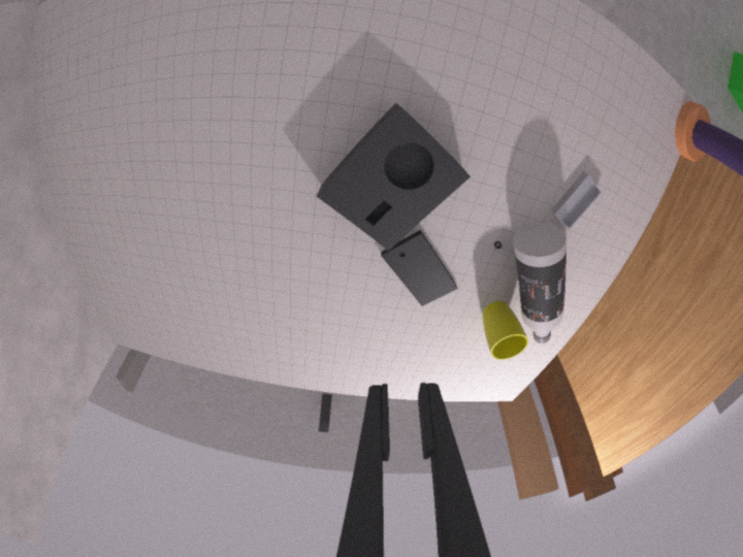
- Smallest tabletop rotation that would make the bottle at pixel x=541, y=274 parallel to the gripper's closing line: 67°
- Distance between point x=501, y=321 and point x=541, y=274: 9.9 cm
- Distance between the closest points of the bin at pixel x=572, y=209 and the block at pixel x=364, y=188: 13.4 cm
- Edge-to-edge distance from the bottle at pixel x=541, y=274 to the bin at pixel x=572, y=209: 1.1 cm
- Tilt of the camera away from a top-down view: 39°
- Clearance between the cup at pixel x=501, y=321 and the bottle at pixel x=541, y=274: 0.6 cm
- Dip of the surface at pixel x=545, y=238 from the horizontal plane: 90°
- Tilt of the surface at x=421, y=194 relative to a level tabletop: 0°
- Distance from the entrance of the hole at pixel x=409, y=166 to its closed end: 1.9 cm
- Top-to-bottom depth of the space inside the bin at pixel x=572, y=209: 1.0 cm
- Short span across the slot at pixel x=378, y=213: 1.2 cm
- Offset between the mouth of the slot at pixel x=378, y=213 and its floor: 1.5 cm
